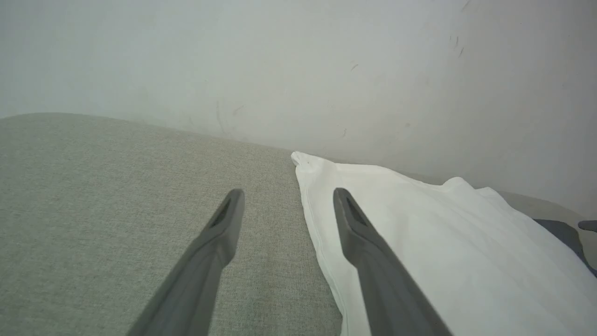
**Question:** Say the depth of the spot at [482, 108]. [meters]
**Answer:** 0.466

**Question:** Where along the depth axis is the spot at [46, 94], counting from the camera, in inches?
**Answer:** 17.1

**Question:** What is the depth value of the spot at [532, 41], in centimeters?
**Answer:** 38.3

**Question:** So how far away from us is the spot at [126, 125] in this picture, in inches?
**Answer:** 12.9

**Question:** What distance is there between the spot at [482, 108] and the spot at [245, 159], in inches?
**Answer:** 19.5

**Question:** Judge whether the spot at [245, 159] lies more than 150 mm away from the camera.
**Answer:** Yes

